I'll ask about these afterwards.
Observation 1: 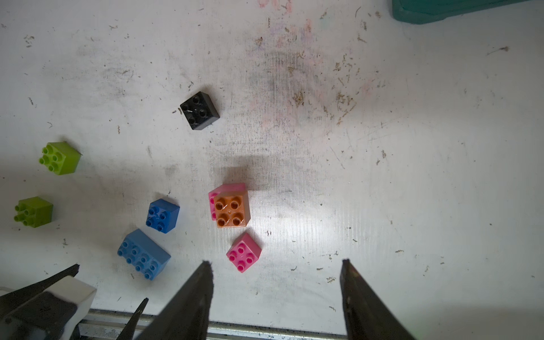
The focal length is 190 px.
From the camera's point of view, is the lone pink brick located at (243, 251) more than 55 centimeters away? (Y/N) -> N
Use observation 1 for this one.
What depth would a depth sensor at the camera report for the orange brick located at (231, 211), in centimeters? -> ~19.8 centimeters
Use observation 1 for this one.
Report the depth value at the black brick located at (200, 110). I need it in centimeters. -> ~22.4 centimeters
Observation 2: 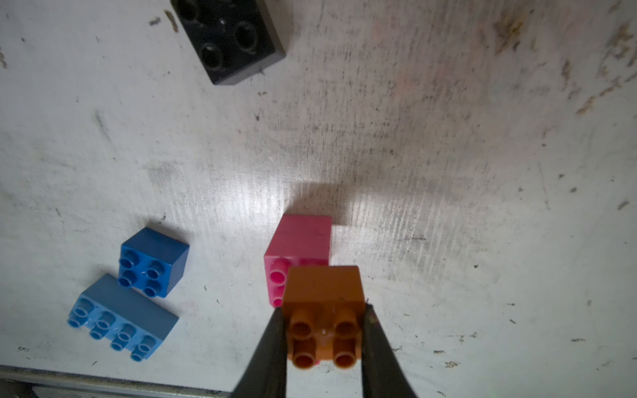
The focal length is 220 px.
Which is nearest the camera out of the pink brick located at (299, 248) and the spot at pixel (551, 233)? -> the pink brick located at (299, 248)
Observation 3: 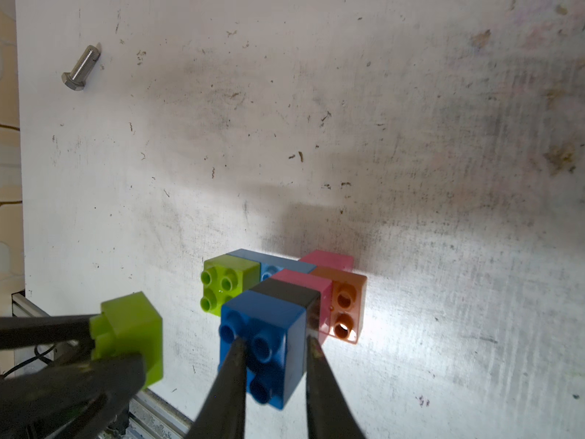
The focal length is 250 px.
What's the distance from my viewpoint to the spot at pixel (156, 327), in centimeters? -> ~13.0 centimeters
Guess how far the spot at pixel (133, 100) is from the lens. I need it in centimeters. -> ~28.7 centimeters
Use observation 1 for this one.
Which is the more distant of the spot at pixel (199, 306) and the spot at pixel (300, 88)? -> the spot at pixel (300, 88)
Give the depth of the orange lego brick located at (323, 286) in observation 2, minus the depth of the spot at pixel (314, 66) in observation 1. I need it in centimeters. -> -12.9 centimeters
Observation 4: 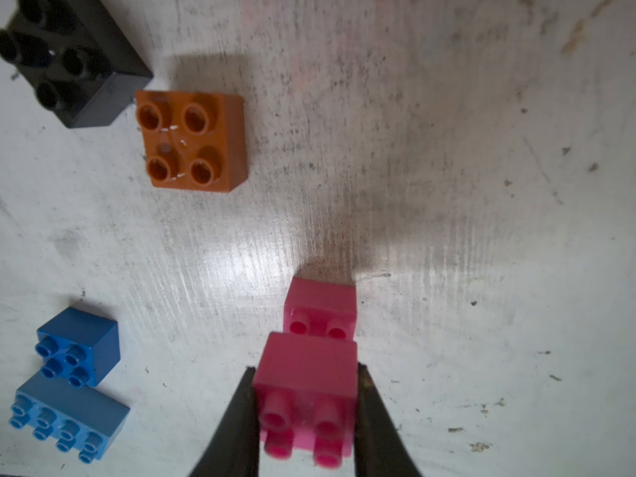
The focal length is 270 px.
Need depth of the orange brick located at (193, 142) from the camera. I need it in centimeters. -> ~9.4 centimeters
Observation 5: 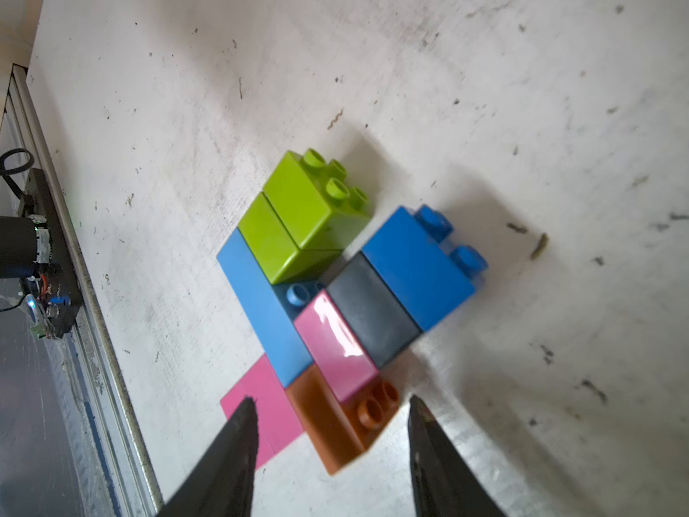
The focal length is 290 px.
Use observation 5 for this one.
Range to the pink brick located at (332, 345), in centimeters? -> ~9.9 centimeters
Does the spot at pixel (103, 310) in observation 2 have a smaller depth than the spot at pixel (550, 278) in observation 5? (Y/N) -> N
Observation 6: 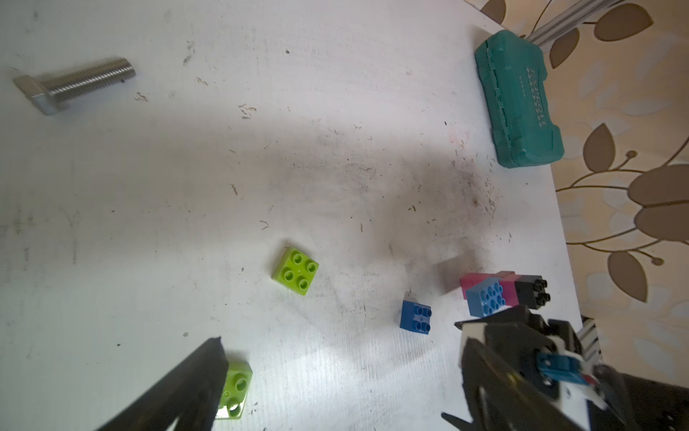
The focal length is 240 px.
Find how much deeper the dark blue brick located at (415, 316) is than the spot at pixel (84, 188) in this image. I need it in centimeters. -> ~11.4 centimeters
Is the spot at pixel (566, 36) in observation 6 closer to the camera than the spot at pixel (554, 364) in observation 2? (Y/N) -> N
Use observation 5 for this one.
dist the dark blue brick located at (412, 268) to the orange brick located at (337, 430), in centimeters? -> ~5.7 centimeters
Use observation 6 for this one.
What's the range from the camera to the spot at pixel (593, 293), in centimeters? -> ~61.3 centimeters
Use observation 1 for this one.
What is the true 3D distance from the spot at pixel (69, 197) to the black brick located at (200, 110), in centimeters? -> ~25.7 centimeters
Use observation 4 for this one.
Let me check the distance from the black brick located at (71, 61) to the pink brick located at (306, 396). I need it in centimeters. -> ~12.8 centimeters
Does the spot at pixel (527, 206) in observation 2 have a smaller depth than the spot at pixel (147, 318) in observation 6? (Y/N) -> Y
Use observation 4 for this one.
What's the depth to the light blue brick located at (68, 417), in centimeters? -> ~16.7 centimeters
